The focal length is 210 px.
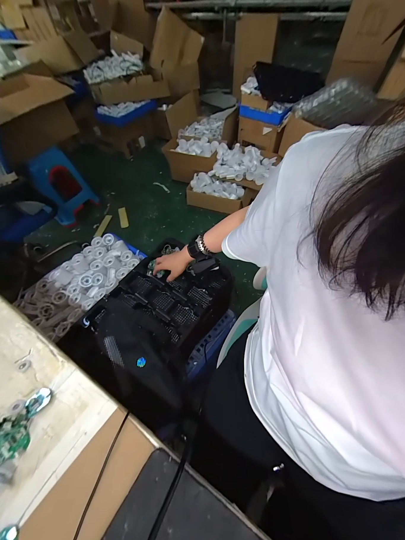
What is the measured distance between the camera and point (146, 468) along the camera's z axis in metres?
0.262

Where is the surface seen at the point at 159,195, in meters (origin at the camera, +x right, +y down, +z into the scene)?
(-0.361, -0.624, 1.743)

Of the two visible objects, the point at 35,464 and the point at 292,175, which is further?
the point at 35,464

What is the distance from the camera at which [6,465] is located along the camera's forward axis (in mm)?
273

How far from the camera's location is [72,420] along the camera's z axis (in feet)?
1.002

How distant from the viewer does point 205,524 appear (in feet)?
0.764

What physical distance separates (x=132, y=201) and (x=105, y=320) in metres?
1.469

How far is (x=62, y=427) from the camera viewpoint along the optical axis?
0.987 ft

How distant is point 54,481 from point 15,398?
0.442 ft

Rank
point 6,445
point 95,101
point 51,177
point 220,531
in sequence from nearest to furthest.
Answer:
point 220,531, point 6,445, point 51,177, point 95,101

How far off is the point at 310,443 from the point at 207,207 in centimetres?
139.9

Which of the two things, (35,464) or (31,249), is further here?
(31,249)

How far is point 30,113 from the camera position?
1.104 m

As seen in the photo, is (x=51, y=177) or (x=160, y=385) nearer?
(x=160, y=385)

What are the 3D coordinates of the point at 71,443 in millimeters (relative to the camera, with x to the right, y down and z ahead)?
(-182, 241, 289)

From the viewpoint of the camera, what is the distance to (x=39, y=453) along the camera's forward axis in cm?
28.4

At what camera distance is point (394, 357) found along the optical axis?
6.73 inches

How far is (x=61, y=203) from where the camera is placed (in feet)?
5.090

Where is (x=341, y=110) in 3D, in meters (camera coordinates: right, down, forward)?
(0.868, -1.002, 1.306)

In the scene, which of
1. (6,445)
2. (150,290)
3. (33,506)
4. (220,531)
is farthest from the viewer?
(150,290)

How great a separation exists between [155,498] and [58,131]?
1744 mm

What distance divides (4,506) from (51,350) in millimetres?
186

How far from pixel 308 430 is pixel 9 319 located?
557 millimetres
